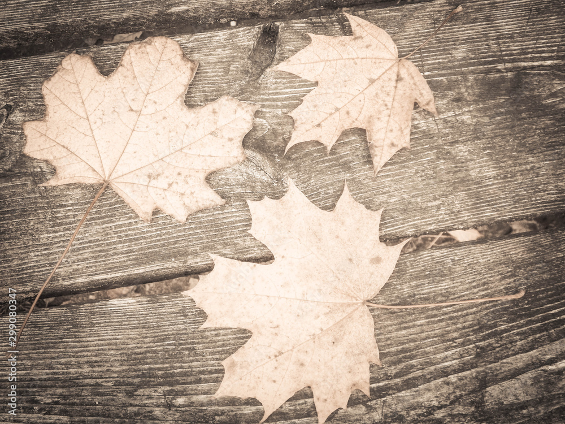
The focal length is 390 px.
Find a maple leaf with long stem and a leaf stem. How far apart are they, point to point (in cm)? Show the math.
Maple leaf with long stem: at (137, 132), depth ≈ 19.6 cm
Leaf stem: at (58, 263), depth ≈ 20.0 cm
Difference in the image plane ≈ 7.9 cm
Depth difference = 20.0 - 19.6 = 0.4 cm
Straight-line distance = √(difference in the image plane² + depth difference²) = √(7.9² + 0.4²) = 7.9 cm
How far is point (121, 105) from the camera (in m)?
0.20
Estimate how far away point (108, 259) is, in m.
0.21
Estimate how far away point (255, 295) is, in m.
0.19
